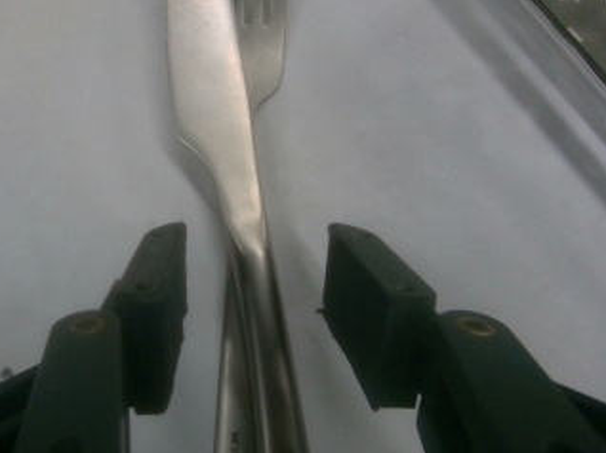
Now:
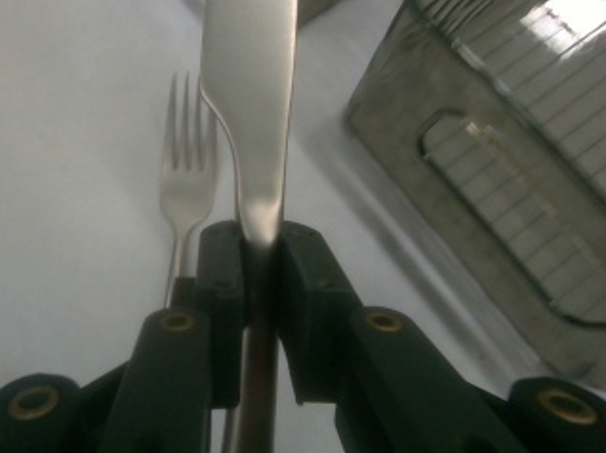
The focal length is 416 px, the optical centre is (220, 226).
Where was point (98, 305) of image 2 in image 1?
[142, 216]
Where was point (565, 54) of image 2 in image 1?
out of view
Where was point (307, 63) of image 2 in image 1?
out of view
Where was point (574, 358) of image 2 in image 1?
out of view
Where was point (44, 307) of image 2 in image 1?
[68, 220]
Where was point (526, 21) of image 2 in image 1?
out of view
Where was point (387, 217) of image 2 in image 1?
[552, 91]
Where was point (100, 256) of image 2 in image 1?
[142, 148]
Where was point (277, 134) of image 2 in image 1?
moved
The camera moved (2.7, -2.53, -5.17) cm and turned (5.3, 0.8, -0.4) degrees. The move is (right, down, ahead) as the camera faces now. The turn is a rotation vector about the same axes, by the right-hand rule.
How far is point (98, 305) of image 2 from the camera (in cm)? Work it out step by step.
Same point in image 1: (142, 216)
Lens distortion: small
Corrected for the turn = (142, 216) rotated by (-5.3, -0.8, 0.4) degrees = (136, 254)
Disparity in y = 254 - 305 = -51 px
Pixels from centre = 254 - 226 = 28 px
Depth = (focal length * move down - pixels from centre * move ahead) / disparity = (416 * (-2.53) - 28 * (-5.17)) / (-51) = (-1052.48 - (-144.76)) / (-51) = -907.72 / (-51) = 17.8 cm
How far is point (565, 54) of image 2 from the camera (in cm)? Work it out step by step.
Same point in image 1: out of view, so can't triangulate
Depth by eye: about 19.7 cm
